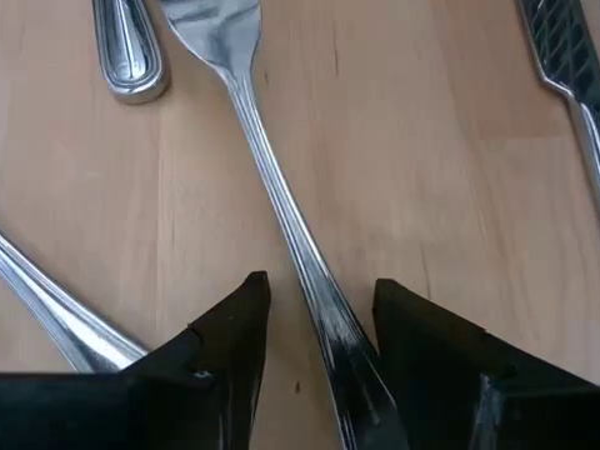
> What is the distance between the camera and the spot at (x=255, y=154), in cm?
12
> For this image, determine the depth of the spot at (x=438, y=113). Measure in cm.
14
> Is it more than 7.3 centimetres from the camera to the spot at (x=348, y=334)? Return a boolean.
True
